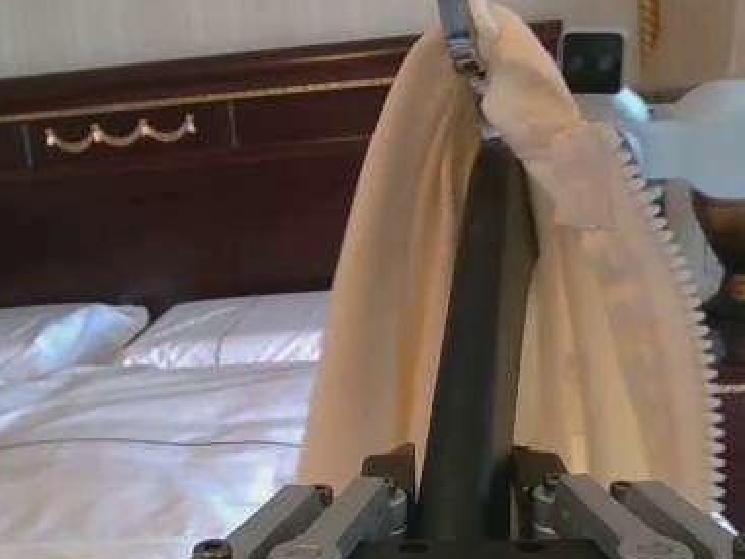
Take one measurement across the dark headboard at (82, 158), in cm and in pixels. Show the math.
Real span ≈ 50.7 cm
Endpoints: (74, 73), (97, 297)
Span in the image = √((97 − 74)² + (297 − 73)²) = 225 px
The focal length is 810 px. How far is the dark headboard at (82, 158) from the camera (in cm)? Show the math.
Distance = focal length × real span / span in the image = 810 × 50.7 / 225 = 182.5 cm
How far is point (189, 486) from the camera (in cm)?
85.2
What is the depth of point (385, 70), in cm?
171.0
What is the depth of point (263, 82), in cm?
173.5
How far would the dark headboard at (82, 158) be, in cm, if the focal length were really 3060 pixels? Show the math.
Distance = focal length × real span / span in the image = 3060 × 50.7 / 225 = 689.5 cm
